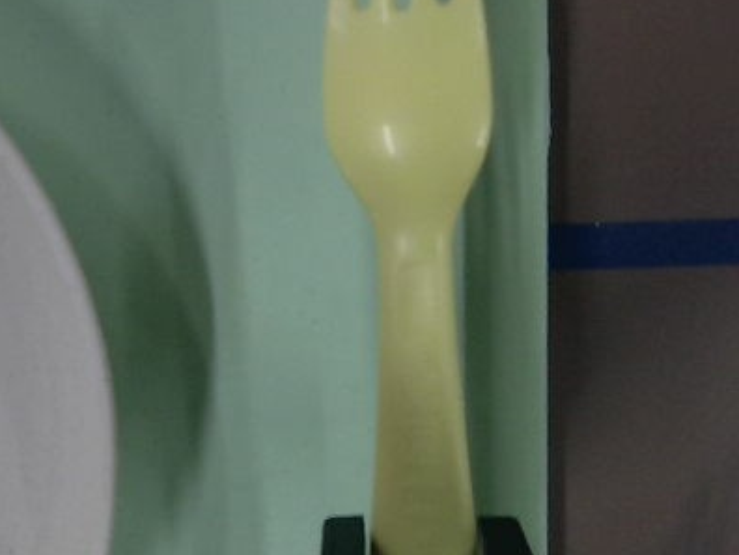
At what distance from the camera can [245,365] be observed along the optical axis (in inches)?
7.38

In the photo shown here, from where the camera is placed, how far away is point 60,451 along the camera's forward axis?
7.17 inches

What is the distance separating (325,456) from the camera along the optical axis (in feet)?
0.62

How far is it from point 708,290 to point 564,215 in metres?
0.04

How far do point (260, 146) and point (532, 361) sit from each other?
0.243 feet

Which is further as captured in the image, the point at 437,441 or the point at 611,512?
the point at 611,512

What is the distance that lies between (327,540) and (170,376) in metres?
0.06

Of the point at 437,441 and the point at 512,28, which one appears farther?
the point at 512,28

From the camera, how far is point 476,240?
0.19 metres

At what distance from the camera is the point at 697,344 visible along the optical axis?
0.19 metres

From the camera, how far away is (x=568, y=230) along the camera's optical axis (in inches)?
7.41

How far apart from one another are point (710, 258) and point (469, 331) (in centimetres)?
5.5

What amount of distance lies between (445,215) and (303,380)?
0.183ft

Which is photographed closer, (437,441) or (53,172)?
(437,441)

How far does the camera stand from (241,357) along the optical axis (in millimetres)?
187

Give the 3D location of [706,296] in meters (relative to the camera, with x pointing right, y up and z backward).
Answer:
(0.073, -0.004, -0.190)

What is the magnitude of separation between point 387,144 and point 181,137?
0.167 ft

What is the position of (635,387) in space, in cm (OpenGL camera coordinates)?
(5.8, -2.4, -19.2)

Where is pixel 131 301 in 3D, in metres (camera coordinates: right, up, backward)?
(-0.051, -0.005, -0.185)

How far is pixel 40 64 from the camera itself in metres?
0.18

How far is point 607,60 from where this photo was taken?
18.3 cm
